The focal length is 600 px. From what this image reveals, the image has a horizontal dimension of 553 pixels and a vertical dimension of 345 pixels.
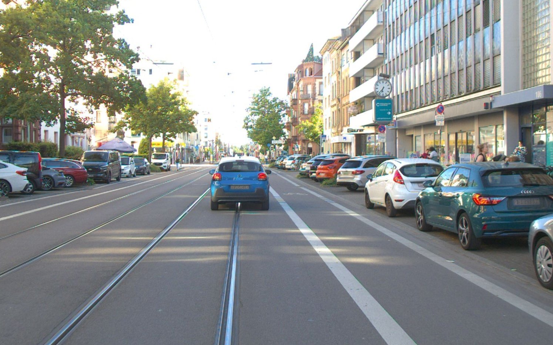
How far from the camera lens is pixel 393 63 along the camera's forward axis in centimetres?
5035

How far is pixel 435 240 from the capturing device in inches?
443

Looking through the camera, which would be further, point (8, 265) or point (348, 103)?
point (348, 103)

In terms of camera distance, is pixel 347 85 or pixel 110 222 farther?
pixel 347 85

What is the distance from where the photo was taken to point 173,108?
62.3 m

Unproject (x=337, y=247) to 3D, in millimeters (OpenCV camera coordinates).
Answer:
(1038, 1207, 10199)

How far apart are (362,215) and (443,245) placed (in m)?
5.11

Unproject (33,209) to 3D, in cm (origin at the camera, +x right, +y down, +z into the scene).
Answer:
(-710, 104, 1736)

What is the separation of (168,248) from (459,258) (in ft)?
15.2

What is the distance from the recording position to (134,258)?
29.3 ft

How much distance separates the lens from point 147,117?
58849 millimetres

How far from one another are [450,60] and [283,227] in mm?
27048

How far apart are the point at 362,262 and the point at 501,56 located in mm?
23481

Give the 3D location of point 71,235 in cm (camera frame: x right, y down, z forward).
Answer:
(-401, 118, 1164)

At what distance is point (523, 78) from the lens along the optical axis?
94.5 ft

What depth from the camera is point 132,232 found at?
1181 centimetres

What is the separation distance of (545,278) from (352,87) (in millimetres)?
62780

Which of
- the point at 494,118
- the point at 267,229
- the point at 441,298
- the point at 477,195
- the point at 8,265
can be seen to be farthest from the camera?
the point at 494,118

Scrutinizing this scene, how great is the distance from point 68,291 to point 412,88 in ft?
133

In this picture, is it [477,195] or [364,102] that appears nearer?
[477,195]

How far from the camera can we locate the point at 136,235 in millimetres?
11548

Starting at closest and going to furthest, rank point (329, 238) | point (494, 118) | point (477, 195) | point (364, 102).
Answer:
point (477, 195)
point (329, 238)
point (494, 118)
point (364, 102)

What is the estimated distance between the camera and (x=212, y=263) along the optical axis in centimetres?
838
